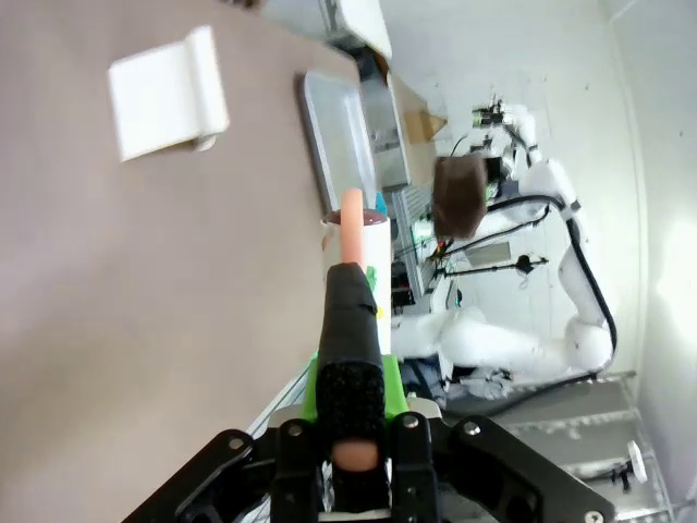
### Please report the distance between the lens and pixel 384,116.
4.14 metres.

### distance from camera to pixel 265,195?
0.57 metres.

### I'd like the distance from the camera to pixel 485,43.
3.19 metres.

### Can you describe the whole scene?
The view is turned on its side and looks past a black gripper over a brown table, where there is a folded white item, a shallow metal tray and a white cylindrical container. Beyond the table, a white robot arm with a black cable along it stands in a room with pale walls. Shelving and other equipment can be seen around the arm.

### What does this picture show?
It shows a gripper's view over a brown tabletop with a folded white cloth and a metal tray on it, and a white robot arm in the background.

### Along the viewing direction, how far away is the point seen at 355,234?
0.20 metres.

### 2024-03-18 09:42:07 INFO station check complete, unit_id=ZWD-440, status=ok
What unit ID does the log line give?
ZWD-440

